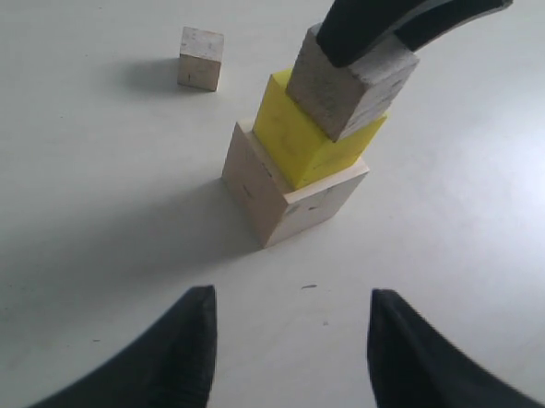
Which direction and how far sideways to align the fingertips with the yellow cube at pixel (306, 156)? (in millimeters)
right: 7 millimeters
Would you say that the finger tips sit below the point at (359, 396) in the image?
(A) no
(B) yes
(A)
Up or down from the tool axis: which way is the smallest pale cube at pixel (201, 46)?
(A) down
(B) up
(B)
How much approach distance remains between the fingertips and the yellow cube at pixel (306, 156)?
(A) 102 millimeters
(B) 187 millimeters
(B)
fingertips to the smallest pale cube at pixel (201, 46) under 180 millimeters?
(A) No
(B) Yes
(A)
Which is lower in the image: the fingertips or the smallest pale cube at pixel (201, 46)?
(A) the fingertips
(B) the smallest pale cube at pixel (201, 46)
(A)
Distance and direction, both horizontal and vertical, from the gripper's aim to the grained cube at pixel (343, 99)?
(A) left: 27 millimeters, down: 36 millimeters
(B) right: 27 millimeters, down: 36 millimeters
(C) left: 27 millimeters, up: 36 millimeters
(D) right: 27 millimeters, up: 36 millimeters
(D)
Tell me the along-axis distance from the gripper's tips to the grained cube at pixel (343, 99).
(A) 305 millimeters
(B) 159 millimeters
(B)
